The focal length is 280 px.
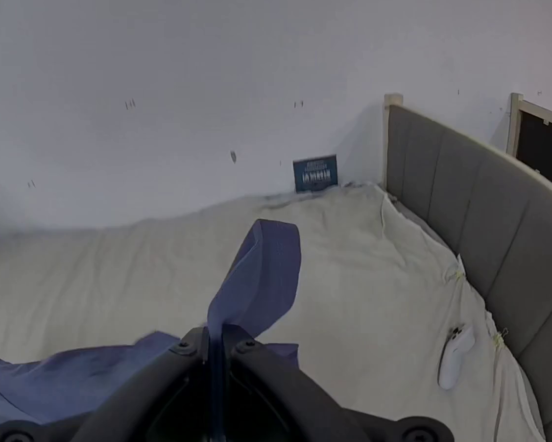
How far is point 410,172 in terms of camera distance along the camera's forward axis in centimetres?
76.0

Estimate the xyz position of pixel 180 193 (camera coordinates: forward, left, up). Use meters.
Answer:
(1.071, 0.385, 0.112)

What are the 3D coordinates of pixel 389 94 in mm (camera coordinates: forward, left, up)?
(994, -471, 486)

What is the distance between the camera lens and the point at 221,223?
1.00 metres

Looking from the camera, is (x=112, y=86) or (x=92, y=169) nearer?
(x=112, y=86)

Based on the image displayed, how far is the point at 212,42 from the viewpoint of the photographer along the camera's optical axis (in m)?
0.81

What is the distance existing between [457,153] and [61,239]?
149.4 cm

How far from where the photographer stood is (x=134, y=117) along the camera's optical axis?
0.89 m

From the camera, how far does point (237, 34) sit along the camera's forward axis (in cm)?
80.8

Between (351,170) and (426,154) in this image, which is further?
(351,170)

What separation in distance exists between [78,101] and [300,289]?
1021mm

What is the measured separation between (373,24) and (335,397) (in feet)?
3.74

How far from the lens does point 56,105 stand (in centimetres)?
78.7

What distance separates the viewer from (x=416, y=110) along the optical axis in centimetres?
104.3

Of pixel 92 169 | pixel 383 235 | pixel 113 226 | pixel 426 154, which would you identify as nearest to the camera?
pixel 426 154

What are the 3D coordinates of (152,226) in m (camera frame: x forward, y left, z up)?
(1.044, 0.496, -0.025)

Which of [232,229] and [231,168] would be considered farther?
[231,168]

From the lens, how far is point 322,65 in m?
0.91

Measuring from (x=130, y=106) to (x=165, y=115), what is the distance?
0.468ft

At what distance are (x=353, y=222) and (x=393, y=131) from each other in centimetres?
31.9

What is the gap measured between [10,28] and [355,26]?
1.37 meters

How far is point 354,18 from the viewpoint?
0.83m

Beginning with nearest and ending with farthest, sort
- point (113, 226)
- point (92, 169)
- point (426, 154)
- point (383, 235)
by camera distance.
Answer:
point (426, 154)
point (383, 235)
point (92, 169)
point (113, 226)
